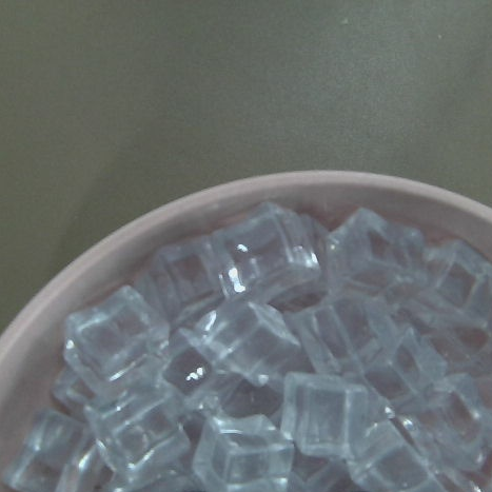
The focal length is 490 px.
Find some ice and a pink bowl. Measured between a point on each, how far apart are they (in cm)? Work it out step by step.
Ice: at (112, 334), depth ≈ 16.1 cm
Pink bowl: at (8, 387), depth ≈ 15.9 cm
Gap in the image plane ≈ 3.7 cm
Depth gap = 16.1 - 15.9 = 0.2 cm
Distance = √(gap in the image plane² + depth gap²) = √(3.7² + 0.2²) = 3.7 cm
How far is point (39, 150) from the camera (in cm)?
21.6
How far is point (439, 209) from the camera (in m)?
0.187
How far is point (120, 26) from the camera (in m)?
0.222
